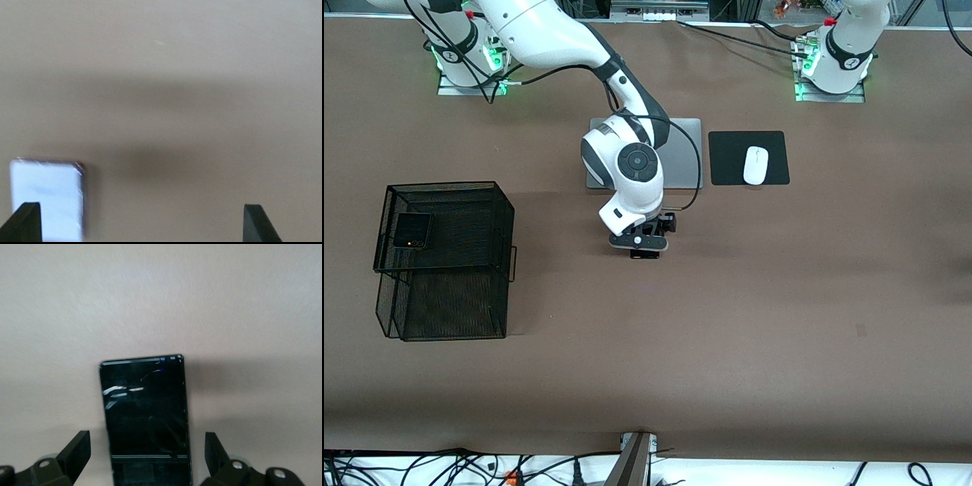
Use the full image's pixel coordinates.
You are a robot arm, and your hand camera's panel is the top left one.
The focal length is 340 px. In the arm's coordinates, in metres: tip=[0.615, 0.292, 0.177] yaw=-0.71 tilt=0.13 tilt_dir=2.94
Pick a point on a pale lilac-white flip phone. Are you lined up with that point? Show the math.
Pale lilac-white flip phone: pixel (48, 200)
Where the gripper would land: (174, 116)
Offset right in the image ≈ -0.133 m
Offset up in the image ≈ -0.088 m
Image right, in the arm's axes = (cos(yaw), sin(yaw)) = (cos(-0.71), sin(-0.71)) = (0.758, -0.652)
Image up, in the arm's axes = (-sin(yaw), cos(yaw)) = (0.652, 0.758)
Move = offset right × image right + offset up × image up = -0.133 × (0.758, -0.652) + (-0.088) × (0.652, 0.758) = (-0.158, 0.020) m
Goal = tip + move = (0.615, 0.292) + (-0.158, 0.020) = (0.457, 0.312) m
Distance to move = √((-0.158)² + 0.020²) = 0.159 m
Lined up (within 0.02 m)? 0.159 ≥ 0.02, so no
